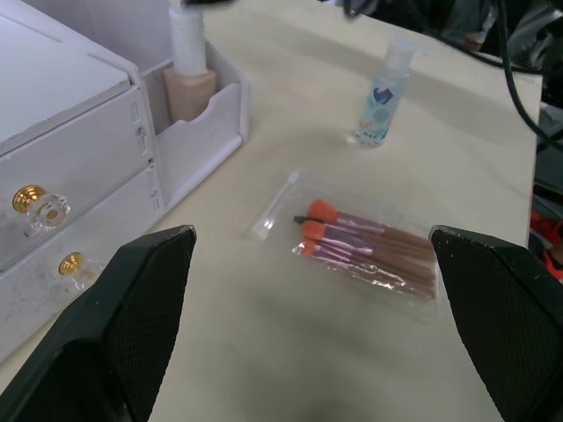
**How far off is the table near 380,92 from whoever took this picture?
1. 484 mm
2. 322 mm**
2

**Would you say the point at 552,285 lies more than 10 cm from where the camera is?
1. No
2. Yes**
1

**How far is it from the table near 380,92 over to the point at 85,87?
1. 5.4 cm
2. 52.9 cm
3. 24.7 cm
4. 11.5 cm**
3

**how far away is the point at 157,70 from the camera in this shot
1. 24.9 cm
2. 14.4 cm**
1

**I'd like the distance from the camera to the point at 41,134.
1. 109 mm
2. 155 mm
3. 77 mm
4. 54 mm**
2

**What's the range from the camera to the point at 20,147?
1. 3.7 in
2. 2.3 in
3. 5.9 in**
3

